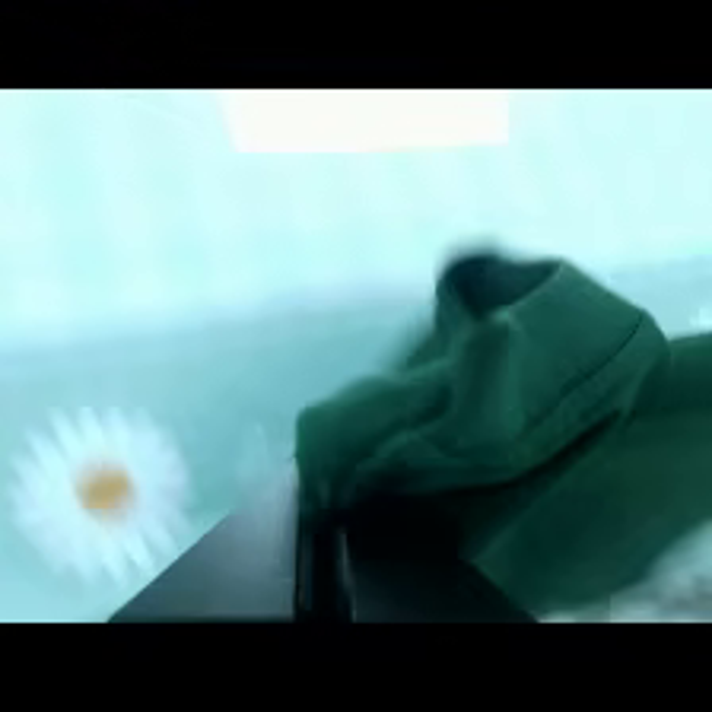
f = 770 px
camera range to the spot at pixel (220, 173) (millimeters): 670
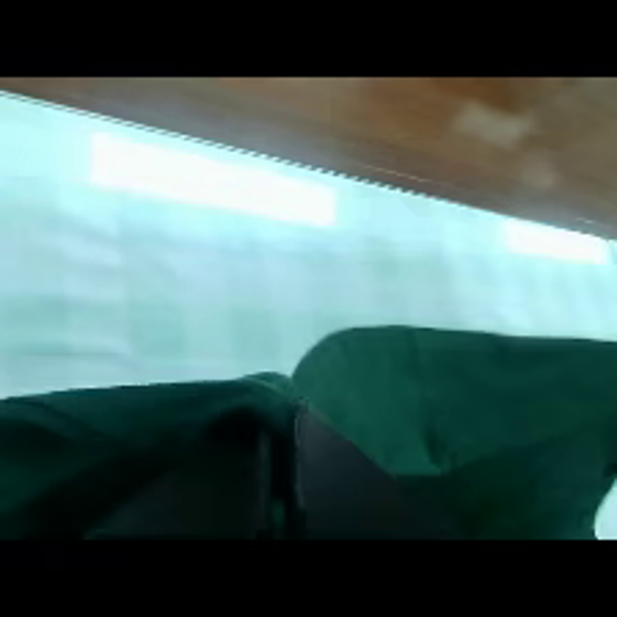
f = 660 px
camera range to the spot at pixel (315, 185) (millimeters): 559
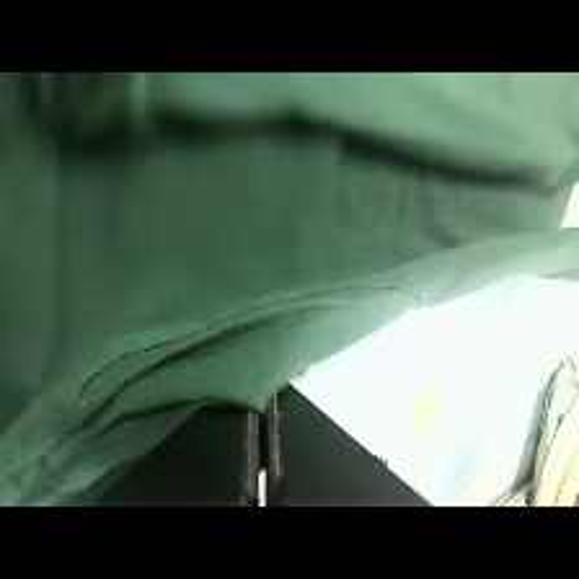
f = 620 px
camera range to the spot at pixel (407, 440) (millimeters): 509
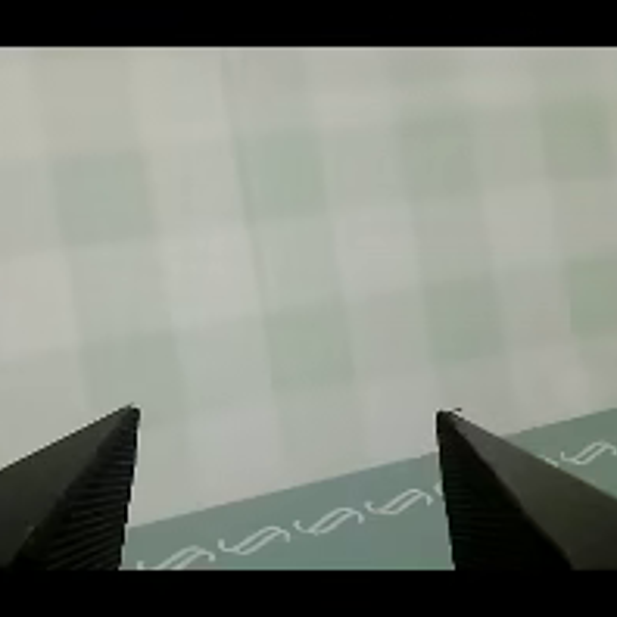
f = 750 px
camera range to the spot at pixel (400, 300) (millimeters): 349
